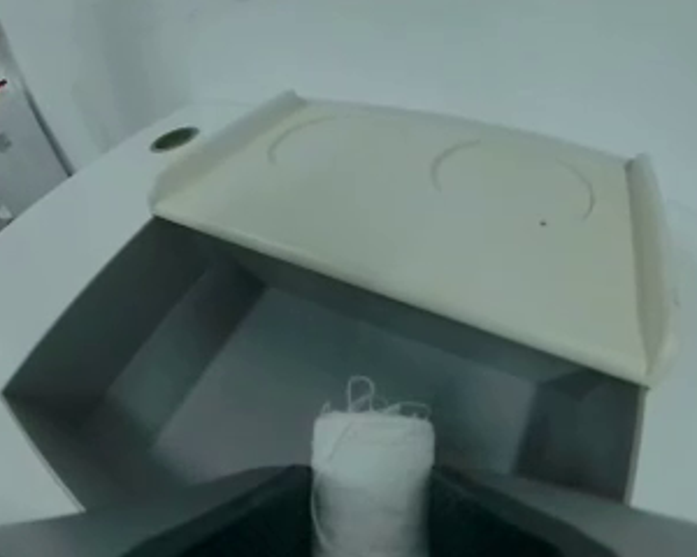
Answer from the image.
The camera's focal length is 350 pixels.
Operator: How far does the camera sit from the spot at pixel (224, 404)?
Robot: roughly 16.6 cm
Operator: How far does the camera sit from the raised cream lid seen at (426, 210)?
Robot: roughly 14.0 cm
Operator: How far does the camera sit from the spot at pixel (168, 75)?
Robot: roughly 48.3 cm
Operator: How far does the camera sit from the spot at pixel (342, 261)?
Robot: roughly 12.9 cm
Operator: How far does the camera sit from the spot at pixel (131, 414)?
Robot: roughly 16.3 cm
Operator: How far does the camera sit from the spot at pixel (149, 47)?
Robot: roughly 46.0 cm
